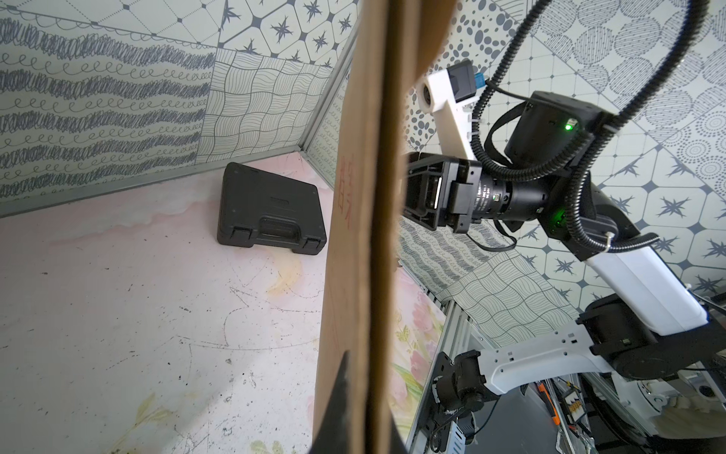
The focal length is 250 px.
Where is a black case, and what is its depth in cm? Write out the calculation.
Position in the image: (271, 208)
Edges: (220, 202), (322, 214)
Size in pixels = √((322 - 220)² + (214 - 202)²) = 103 px
True size ≈ 22.8 cm
Depth = focal length × true size / size in pixels = 250 × 22.8 / 103 = 55.3 cm
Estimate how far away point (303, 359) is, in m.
0.484
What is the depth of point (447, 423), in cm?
55.5
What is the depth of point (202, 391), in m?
0.378
